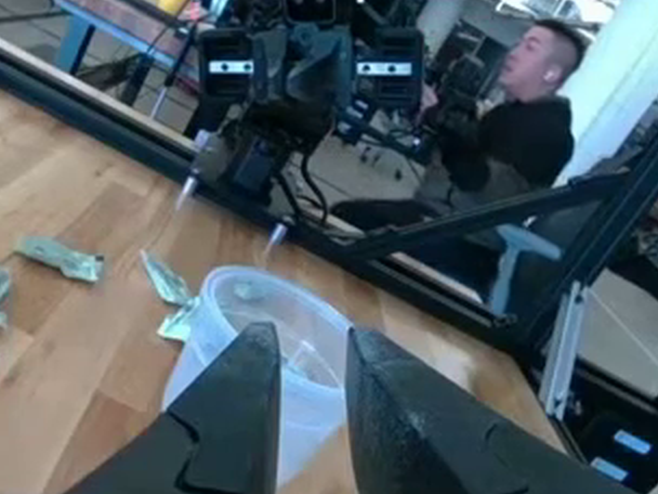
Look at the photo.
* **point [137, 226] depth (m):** 0.584
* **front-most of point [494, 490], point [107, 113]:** point [494, 490]
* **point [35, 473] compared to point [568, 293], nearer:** point [35, 473]
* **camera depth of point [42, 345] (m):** 0.378
